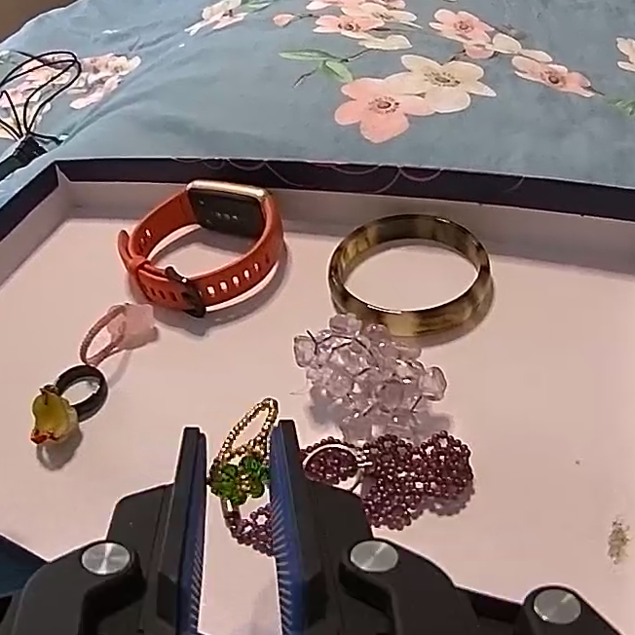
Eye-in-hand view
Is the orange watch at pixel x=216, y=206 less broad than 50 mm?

no

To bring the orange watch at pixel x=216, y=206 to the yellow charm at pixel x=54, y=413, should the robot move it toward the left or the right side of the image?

left

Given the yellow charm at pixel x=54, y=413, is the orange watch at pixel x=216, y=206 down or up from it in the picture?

up

